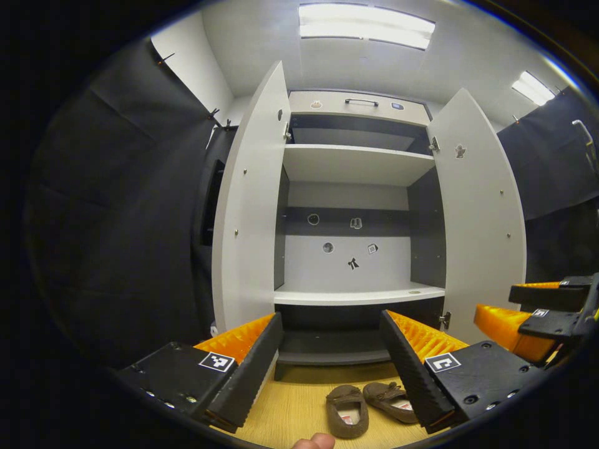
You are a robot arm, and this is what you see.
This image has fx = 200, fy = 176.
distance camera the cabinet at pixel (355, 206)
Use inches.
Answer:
25.2 inches from the camera.
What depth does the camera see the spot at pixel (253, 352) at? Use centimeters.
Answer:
Its depth is about 8.5 centimeters.
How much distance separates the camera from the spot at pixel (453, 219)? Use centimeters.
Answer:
About 35.2 centimeters from the camera.
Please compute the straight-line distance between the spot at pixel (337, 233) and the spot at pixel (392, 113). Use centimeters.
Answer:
I get 48.0 centimeters.
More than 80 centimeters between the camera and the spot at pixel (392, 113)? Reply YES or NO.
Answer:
NO.
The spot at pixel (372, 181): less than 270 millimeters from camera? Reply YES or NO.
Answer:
NO.
